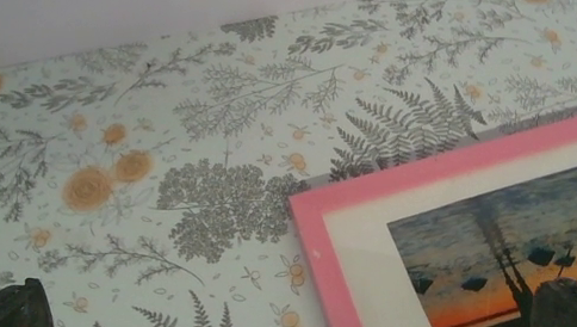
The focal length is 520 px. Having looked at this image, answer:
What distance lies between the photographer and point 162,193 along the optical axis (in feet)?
1.416

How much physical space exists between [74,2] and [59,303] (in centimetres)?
25.4

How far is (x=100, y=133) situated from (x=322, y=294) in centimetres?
23.9

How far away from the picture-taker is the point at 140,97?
0.475m

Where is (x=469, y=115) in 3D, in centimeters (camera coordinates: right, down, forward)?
(16.5, -4.5, 47.3)

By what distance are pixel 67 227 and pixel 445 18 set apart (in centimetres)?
41.1

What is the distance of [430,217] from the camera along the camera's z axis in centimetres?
41.5

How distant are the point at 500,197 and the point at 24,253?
382mm

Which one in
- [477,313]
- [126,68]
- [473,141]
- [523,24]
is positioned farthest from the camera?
[523,24]

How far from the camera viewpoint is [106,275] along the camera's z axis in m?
0.399

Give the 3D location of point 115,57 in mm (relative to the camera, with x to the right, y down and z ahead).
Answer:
(-170, -104, 496)

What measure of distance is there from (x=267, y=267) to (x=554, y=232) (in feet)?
0.742

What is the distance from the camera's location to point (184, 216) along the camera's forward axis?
42.2 centimetres

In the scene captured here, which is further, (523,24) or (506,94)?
(523,24)

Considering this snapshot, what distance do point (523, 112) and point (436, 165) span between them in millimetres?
115

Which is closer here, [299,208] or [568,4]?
[299,208]

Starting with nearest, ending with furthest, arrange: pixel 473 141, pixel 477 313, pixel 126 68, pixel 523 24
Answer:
1. pixel 477 313
2. pixel 473 141
3. pixel 126 68
4. pixel 523 24

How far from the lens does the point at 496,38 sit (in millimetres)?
515

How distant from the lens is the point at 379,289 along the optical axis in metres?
0.393

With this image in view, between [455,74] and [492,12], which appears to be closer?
[455,74]

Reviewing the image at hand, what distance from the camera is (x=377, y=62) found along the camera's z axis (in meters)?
0.499

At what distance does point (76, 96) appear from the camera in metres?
0.475

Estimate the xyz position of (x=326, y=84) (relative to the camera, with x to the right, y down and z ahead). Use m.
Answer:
(0.035, -0.075, 0.486)
